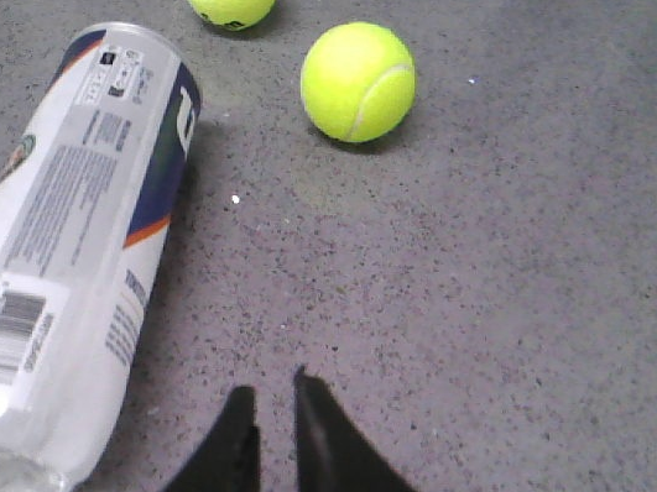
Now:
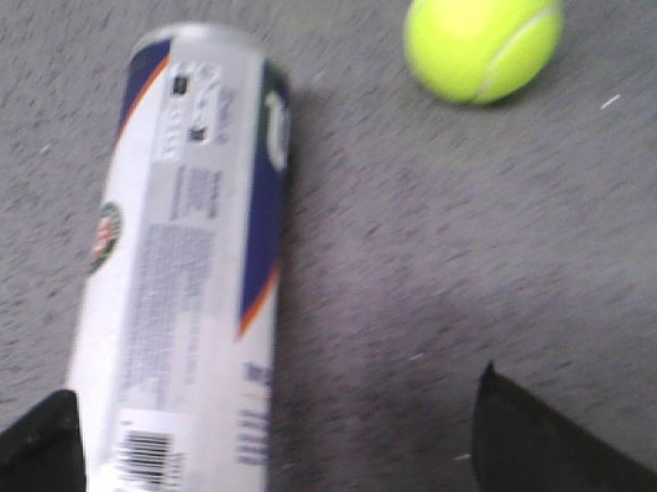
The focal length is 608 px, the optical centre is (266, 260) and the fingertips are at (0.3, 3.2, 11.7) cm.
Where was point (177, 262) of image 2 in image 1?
[79, 174]
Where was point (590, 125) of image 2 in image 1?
[438, 172]
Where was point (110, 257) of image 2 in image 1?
[18, 169]
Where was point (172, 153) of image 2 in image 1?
[91, 100]
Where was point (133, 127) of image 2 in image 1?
[61, 83]
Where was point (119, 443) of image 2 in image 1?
out of view
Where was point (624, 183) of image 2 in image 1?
[459, 215]
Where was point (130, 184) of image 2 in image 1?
[49, 120]
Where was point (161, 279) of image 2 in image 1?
[62, 184]
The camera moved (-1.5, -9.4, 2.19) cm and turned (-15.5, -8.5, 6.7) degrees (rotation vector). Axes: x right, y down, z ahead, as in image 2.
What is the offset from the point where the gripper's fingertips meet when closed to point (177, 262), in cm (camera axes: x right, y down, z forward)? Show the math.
Same point in image 1: (79, 174)
Lens distortion: small
Without the rotation = (79, 174) rotated by (15.5, 8.5, -6.7) degrees = (146, 21)
Shift in y = 21 − 262 = -241 px
Pixels from centre = 21 − 260 = -239 px
Depth = (focal length × move down − pixels from centre × move ahead) ÷ shift = (608 × (-9.4) − (-239) × 2.19) ÷ (-241) = (-5715.2 − (-523.41)) ÷ (-241) = -5191.79 ÷ (-241) = 21.5 cm
Right of the camera = (x − centre x) × depth ÷ focal length = (177 − 266) × 21.5 ÷ 608 = -3.1 cm
Down from the camera = (y − centre y) × depth ÷ focal length = (262 − 260) × 21.5 ÷ 608 = 0.1 cm
Offset = (right, down, depth) − fingertips = (-3.1, 0.1, 21.5) − (0.3, 3.2, 11.7) = (-3.4, -3.1, 9.8) cm
Would closing now pinch that exact spot? no
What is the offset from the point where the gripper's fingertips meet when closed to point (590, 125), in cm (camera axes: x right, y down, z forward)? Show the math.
Same point in image 1: (438, 172)
Lens distortion: small
Without the rotation = (438, 172) rotated by (15.5, 8.5, -6.7) degrees = (537, -47)
Shift in y = -47 − 125 = -172 px
Pixels from centre = -47 − 260 = -307 px
Depth = (focal length × move down − pixels from centre × move ahead) ÷ shift = (608 × (-9.4) − (-307) × 2.19) ÷ (-172) = (-5715.2 − (-672.33)) ÷ (-172) = -5042.87 ÷ (-172) = 29.3 cm
Right of the camera ≈ 15.4 cm
Down from the camera ≈ -6.4 cm
Offset = (right, down, depth) − fingertips = (15.4, -6.4, 29.3) − (0.3, 3.2, 11.7) = (15.1, -9.6, 17.6) cm
Would closing now pinch that exact spot? no
